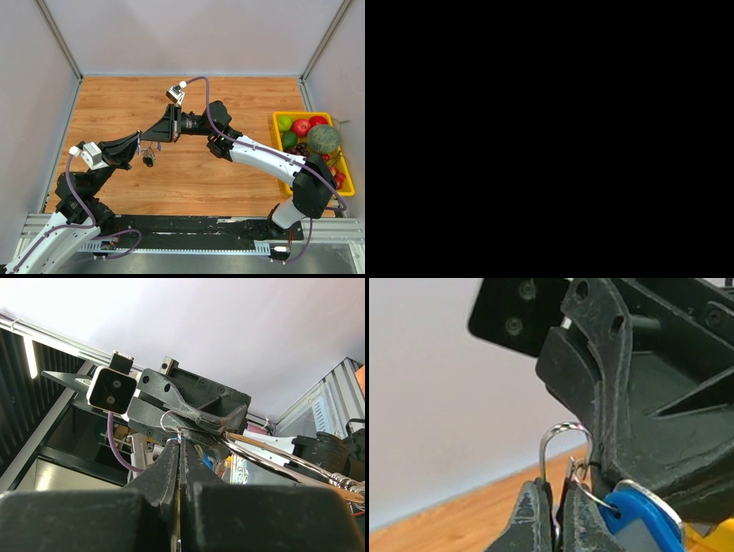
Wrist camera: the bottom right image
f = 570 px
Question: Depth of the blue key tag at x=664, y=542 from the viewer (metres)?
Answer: ~0.116 m

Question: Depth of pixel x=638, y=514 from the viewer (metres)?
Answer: ~0.120 m

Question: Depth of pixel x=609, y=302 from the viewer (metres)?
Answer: ~0.202 m

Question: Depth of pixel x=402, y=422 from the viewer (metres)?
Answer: ~0.813 m

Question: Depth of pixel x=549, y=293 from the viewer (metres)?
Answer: ~0.257 m

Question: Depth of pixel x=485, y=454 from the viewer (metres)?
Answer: ~0.939 m

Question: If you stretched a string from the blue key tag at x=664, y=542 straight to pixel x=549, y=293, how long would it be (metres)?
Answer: ~0.165 m

